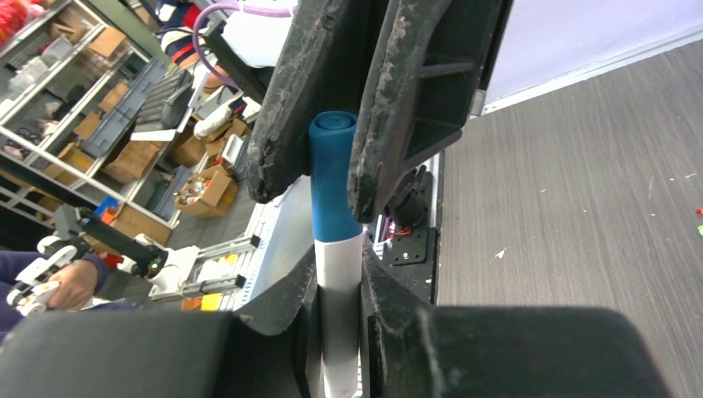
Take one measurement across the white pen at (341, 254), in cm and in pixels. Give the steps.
Physical size ≈ 1.2 cm
Edge pixels: (315, 256), (361, 253)
Apparent size = √((361 − 315)² + (256 − 253)²) = 46 px
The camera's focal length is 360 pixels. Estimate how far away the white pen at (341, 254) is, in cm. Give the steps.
Distance = focal length × physical size ÷ apparent size = 360 × 1.2 ÷ 46 = 9.4 cm
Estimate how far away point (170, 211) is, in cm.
379.8
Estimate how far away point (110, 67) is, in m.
3.591
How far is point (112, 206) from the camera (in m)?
3.457
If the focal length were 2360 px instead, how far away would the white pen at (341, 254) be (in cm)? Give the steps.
Distance = focal length × physical size ÷ apparent size = 2360 × 1.2 ÷ 46 = 61.6 cm
